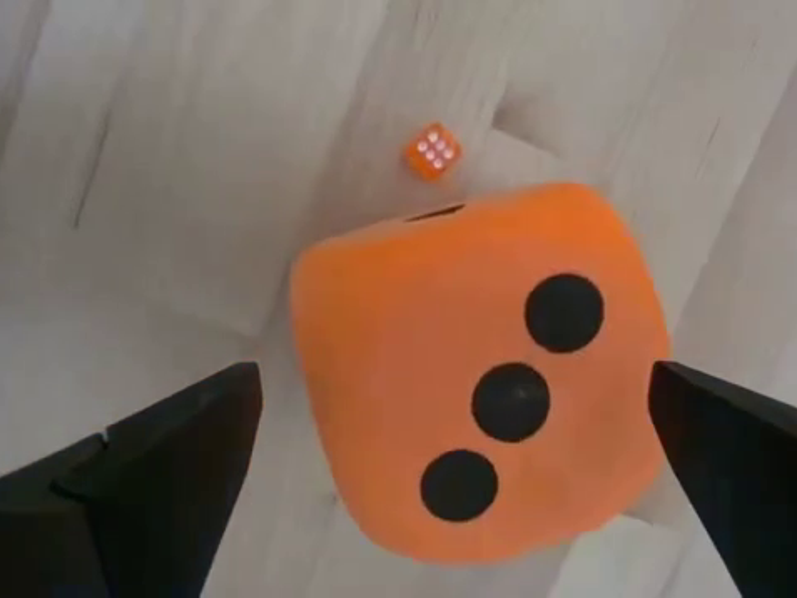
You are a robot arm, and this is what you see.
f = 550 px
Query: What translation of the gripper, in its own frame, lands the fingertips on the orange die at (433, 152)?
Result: 0.4 cm left, 3.8 cm up, 8.4 cm forward
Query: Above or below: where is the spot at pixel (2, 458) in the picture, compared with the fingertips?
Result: below
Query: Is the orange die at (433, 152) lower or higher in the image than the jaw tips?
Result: higher
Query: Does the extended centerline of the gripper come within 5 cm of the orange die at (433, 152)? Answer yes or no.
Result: yes
